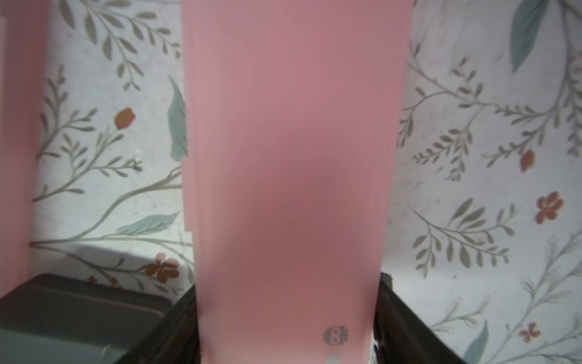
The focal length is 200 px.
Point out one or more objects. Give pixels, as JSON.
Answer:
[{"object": "pink pencil case", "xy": [289, 142]}]

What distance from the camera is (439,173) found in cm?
10.4

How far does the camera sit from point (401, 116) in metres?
0.097

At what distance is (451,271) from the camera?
11.7 centimetres

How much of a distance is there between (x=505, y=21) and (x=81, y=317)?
8.82 inches

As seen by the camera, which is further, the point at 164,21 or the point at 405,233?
the point at 405,233

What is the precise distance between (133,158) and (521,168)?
0.637ft

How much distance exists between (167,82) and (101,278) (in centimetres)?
9.7

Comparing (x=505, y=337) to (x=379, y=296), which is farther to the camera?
(x=505, y=337)

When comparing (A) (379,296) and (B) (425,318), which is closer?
(A) (379,296)

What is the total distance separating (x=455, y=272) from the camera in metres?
0.117

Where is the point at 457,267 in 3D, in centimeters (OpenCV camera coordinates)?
(9.7, 4.8, 11.7)

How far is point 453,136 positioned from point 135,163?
0.153 m

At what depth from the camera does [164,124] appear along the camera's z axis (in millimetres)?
90

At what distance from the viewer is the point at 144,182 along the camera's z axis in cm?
9.5

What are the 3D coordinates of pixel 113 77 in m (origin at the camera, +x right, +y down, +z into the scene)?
(-0.074, -0.039, 0.085)

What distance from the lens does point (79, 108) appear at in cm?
8.7

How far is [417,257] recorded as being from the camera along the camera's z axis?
0.113 m
